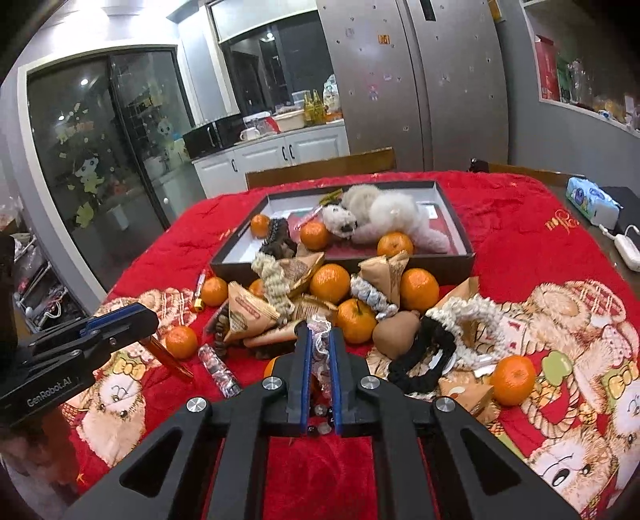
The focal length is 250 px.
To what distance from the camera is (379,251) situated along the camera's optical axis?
264mm

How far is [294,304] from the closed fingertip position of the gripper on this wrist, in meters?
0.082

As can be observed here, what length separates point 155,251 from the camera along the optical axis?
47.3cm

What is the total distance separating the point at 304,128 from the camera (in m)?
1.512

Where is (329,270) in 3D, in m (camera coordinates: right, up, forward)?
(0.009, 0.002, 0.230)

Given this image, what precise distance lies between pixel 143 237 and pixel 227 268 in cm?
173.8

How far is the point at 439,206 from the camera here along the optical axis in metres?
0.350

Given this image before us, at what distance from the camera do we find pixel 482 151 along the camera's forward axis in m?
0.963

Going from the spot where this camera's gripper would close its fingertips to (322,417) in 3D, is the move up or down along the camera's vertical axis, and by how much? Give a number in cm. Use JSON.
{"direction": "down", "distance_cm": 7.4}

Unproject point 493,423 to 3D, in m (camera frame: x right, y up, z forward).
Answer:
(0.127, -0.111, 0.121)

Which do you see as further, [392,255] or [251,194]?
[251,194]

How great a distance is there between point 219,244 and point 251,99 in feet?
6.828

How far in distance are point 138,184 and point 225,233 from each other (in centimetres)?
162.5

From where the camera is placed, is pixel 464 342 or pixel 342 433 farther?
pixel 464 342

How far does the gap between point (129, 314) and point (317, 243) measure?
9.27 inches

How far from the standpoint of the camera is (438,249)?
0.254 m

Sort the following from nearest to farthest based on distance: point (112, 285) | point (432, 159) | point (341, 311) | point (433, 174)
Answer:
point (341, 311), point (433, 174), point (432, 159), point (112, 285)

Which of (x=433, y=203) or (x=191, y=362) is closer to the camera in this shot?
(x=191, y=362)

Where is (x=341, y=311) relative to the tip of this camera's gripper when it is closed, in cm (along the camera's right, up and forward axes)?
(1.8, 0.3, 7.9)

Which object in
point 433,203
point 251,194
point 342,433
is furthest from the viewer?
point 251,194

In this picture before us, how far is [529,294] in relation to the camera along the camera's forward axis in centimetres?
19.5

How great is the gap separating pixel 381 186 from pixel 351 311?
0.886 ft

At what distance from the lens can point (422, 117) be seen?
0.956 metres

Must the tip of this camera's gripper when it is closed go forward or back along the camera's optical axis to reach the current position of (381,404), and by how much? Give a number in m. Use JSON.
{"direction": "back", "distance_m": 0.062}

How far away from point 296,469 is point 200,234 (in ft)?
1.535

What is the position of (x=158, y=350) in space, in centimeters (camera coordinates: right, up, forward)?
(-11.6, -5.7, 14.4)

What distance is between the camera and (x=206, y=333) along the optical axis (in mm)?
227
